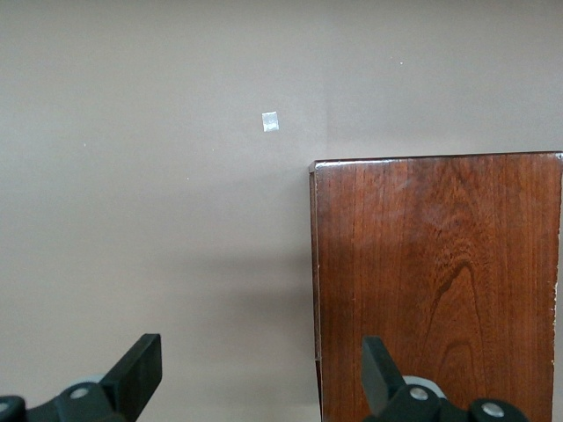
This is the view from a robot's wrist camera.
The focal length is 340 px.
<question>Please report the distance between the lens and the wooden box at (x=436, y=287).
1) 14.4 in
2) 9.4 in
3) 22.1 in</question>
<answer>1)</answer>
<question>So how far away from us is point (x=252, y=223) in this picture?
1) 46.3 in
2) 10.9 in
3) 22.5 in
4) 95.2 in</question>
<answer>3)</answer>
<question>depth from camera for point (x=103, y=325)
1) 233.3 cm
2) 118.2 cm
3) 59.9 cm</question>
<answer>3)</answer>
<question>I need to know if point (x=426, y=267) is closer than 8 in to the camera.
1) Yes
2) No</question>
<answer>2)</answer>
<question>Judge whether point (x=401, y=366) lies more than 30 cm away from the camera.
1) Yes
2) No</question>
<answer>1)</answer>
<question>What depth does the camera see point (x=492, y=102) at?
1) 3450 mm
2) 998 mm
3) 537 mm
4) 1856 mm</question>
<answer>3)</answer>
